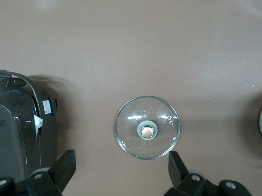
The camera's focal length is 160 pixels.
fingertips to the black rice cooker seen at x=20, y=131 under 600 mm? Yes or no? yes
